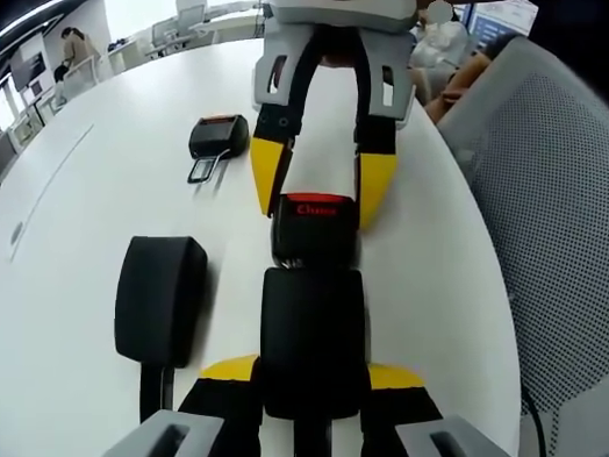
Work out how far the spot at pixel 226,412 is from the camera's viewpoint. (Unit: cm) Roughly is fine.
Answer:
Around 6cm.
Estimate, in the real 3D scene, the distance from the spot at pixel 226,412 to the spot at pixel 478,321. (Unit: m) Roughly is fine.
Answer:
Somewhere around 0.17m.
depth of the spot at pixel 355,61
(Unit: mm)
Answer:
Around 138mm.
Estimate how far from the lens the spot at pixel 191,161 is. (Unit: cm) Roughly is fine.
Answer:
22cm.
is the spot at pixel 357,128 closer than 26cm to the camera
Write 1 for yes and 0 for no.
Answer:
1
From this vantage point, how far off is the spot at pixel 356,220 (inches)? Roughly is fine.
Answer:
The camera is 6in from the spot at pixel 356,220.
